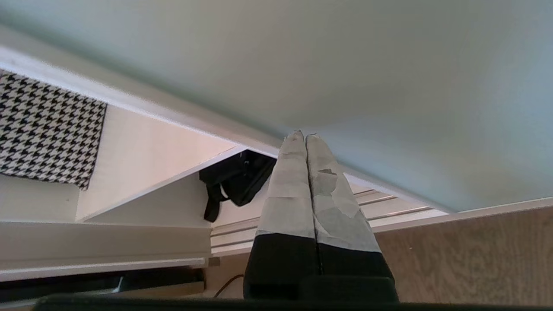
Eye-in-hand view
What is the distance between the camera and the surface at (507, 231)?

61.0 centimeters

Of the surface at (462, 254) and the surface at (204, 278), which sits deeper in the scene?

the surface at (204, 278)

Along the viewing direction, how far away is the surface at (239, 243)?

100.1 centimeters

How much is the distance from the surface at (211, 150) to the surface at (406, 226)?

53.3 centimeters

Using depth, how far is the surface at (507, 231) from the surface at (100, 280)?

116.9 centimeters

How far back from the surface at (211, 150) is the surface at (100, 280) along the optical axis?

48.6 centimeters

